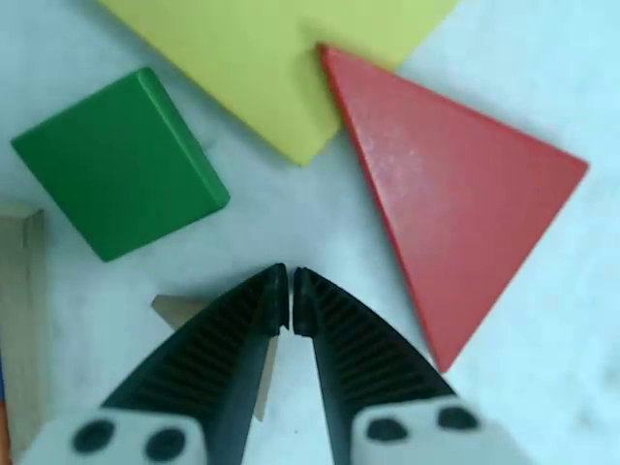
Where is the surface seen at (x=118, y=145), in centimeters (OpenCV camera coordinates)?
(-4.5, -1.9, 9.7)

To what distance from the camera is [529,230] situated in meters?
0.108

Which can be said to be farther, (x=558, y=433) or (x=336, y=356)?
(x=558, y=433)

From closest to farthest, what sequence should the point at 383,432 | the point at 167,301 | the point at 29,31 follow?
the point at 383,432
the point at 29,31
the point at 167,301

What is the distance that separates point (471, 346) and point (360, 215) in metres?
0.050

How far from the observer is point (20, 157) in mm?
99

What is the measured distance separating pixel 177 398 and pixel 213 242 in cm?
4.1

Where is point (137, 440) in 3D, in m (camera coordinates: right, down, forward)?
(-0.030, 0.034, 0.071)

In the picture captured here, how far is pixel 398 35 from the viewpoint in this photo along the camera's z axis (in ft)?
0.303

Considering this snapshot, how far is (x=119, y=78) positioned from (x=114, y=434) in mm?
69

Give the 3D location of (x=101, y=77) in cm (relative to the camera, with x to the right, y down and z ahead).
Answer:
(-5.0, -3.5, 10.0)

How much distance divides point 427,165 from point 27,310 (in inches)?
4.19

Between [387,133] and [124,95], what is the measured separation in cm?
5.7

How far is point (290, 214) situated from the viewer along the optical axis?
0.361ft

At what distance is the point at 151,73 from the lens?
0.318ft

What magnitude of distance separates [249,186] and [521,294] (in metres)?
0.077

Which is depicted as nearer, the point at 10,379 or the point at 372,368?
the point at 372,368

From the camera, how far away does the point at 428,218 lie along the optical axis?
10.6cm

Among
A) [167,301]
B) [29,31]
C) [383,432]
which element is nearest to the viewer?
[383,432]

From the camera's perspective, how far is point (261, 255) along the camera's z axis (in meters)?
0.114

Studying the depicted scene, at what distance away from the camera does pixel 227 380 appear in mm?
88

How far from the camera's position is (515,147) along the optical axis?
0.101 meters
